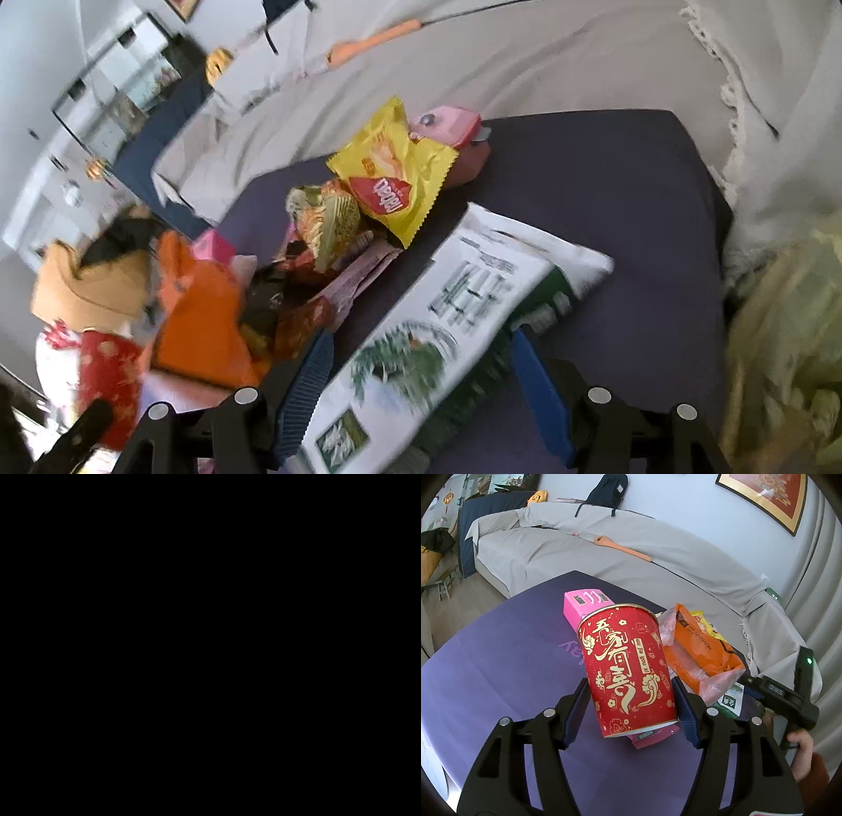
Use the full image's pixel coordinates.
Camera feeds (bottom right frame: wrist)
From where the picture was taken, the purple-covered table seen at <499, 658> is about seventeen centimetres away.
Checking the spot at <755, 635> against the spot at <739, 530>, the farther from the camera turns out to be the spot at <739, 530>.
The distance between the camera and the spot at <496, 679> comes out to fifteen centimetres.
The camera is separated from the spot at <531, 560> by fifty-nine centimetres.
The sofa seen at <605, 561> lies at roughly sixty-six centimetres from the camera.
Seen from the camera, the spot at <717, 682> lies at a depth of seventeen centimetres.
